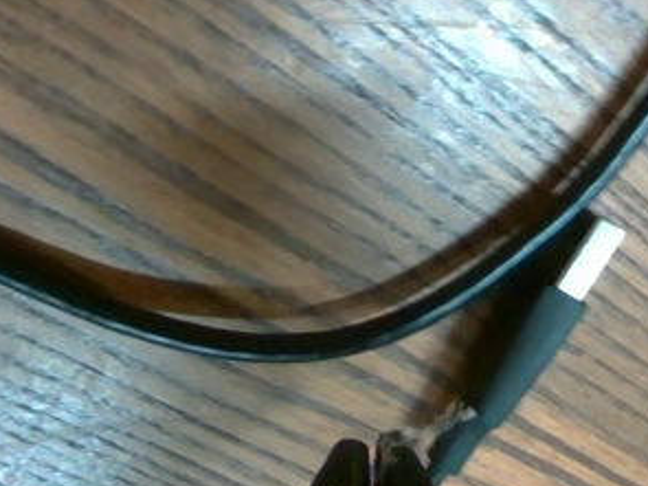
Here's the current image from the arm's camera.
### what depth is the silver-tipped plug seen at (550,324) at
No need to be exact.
12 cm.

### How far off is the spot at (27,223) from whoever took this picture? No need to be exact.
11 cm.

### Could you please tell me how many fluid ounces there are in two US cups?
16 fluid ounces

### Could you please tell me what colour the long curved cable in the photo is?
Black

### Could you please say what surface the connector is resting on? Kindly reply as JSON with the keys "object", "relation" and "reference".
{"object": "connector", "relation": "on", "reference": "wood-grain surface"}

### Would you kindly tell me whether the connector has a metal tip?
Yes, it does

